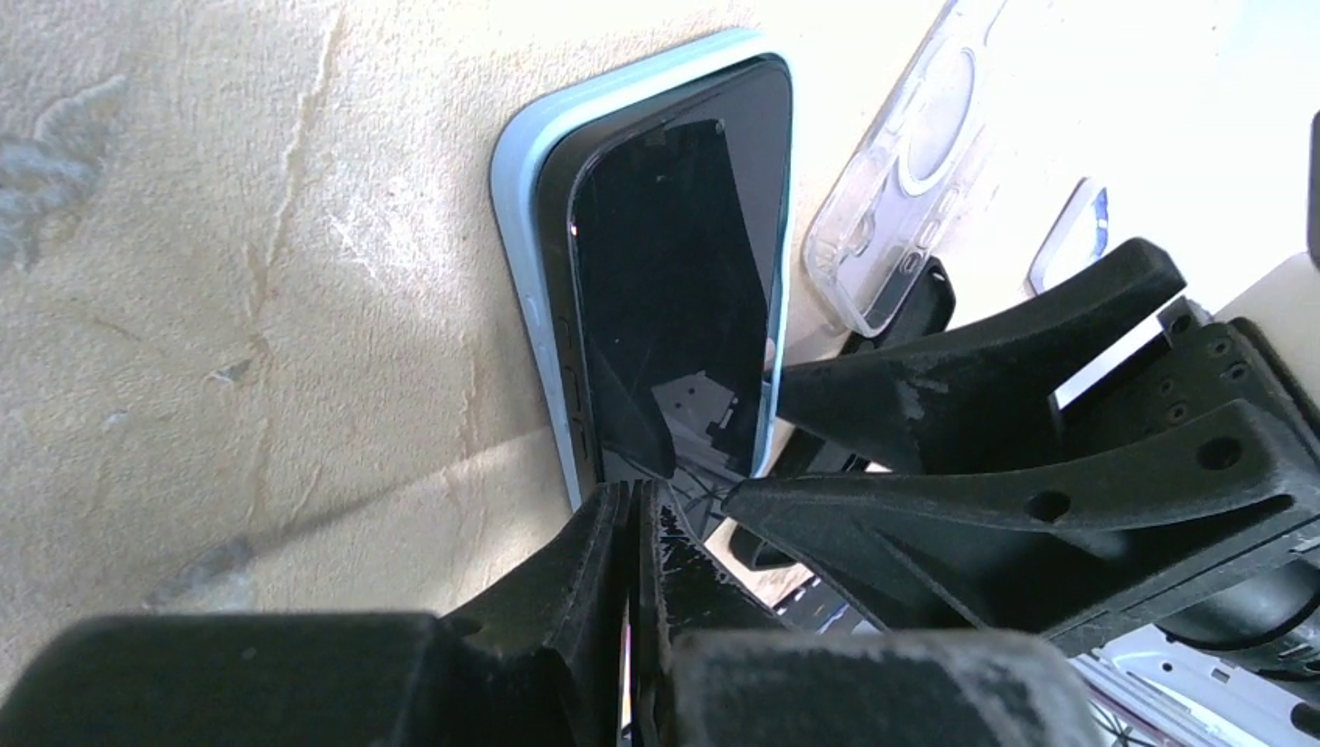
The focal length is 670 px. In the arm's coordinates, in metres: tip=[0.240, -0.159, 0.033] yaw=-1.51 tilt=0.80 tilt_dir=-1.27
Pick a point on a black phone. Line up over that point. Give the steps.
Black phone: at (662, 185)
Where the gripper would land: (572, 444)
Error right in the image ≈ 0.020 m
Error up in the image ≈ 0.062 m
Image right, in the arm's axes = (cos(yaw), sin(yaw)) = (cos(-1.51), sin(-1.51)) = (0.061, -0.998)
Image up, in the arm's axes = (-sin(yaw), cos(yaw)) = (0.998, 0.061)
Move = error right × image right + error up × image up = 0.020 × (0.061, -0.998) + 0.062 × (0.998, 0.061) = (0.063, -0.016) m
Goal = tip + move = (0.240, -0.159) + (0.063, -0.016) = (0.303, -0.175) m
Distance to move = √(0.063² + (-0.016)²) = 0.065 m
Lined up before moving (within 0.02 m)? 0.065 ≥ 0.02, so no
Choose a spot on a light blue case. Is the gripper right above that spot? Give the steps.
Light blue case: at (638, 81)
Where the gripper would land: (572, 444)
Error right in the image ≈ 0.022 m
Error up in the image ≈ 0.079 m
Image right, in the arm's axes = (cos(yaw), sin(yaw)) = (cos(-1.51), sin(-1.51)) = (0.061, -0.998)
Image up, in the arm's axes = (-sin(yaw), cos(yaw)) = (0.998, 0.061)
Move = error right × image right + error up × image up = 0.022 × (0.061, -0.998) + 0.079 × (0.998, 0.061) = (0.080, -0.017) m
Goal = tip + move = (0.240, -0.159) + (0.080, -0.017) = (0.320, -0.176) m
Distance to move = √(0.080² + (-0.017)²) = 0.082 m
Lined up (within 0.02 m)? 0.082 ≥ 0.02, so no
